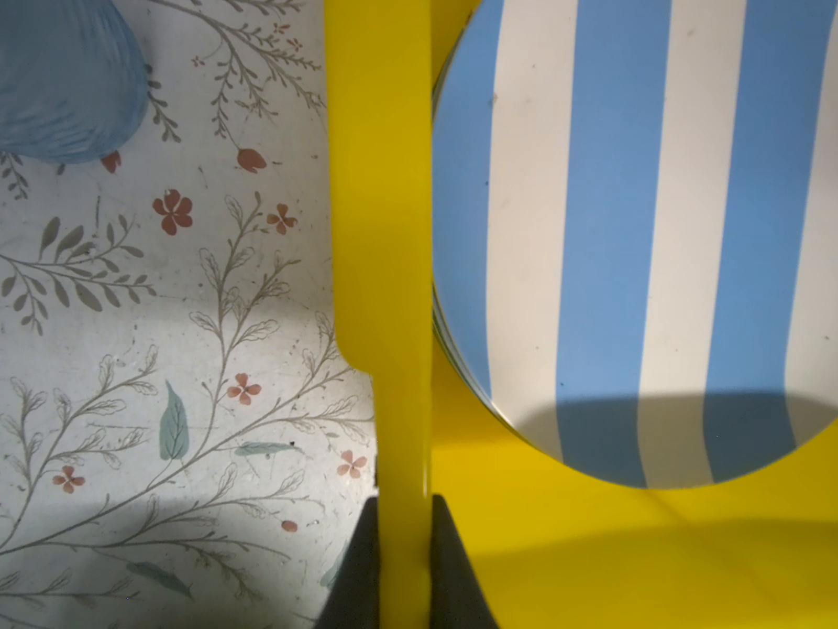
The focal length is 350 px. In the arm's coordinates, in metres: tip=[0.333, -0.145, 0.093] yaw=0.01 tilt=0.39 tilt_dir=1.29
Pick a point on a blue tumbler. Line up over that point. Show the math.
Blue tumbler: pixel (8, 76)
Spot straight below the gripper: (399, 519)
Gap right in the picture ≈ -0.102 m
Gap up in the picture ≈ 0.110 m
Picture right, in the arm's axes = (cos(yaw), sin(yaw)) = (cos(0.01), sin(0.01)) = (1.000, 0.010)
Picture up, in the arm's axes = (-sin(yaw), cos(yaw)) = (-0.010, 1.000)
Move = gap right × picture right + gap up × picture up = -0.102 × (1.000, 0.010) + 0.110 × (-0.010, 1.000) = (-0.103, 0.109) m
New position = tip + move = (0.333, -0.145) + (-0.103, 0.109) = (0.230, -0.036) m
Length of the move = √((-0.103)² + 0.109²) = 0.150 m
Lined up before the move (within 0.02 m)? 0.150 ≥ 0.02, so no
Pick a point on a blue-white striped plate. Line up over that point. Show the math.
Blue-white striped plate: pixel (662, 245)
Spot straight below the gripper: (399, 519)
Gap right in the picture ≈ 0.105 m
Gap up in the picture ≈ 0.071 m
Picture right, in the arm's axes = (cos(yaw), sin(yaw)) = (cos(0.01), sin(0.01)) = (1.000, 0.010)
Picture up, in the arm's axes = (-sin(yaw), cos(yaw)) = (-0.010, 1.000)
Move = gap right × picture right + gap up × picture up = 0.105 × (1.000, 0.010) + 0.071 × (-0.010, 1.000) = (0.104, 0.072) m
New position = tip + move = (0.333, -0.145) + (0.104, 0.072) = (0.437, -0.073) m
Length of the move = √(0.104² + 0.072²) = 0.126 m
Lined up before the move (within 0.02 m)? 0.126 ≥ 0.02, so no
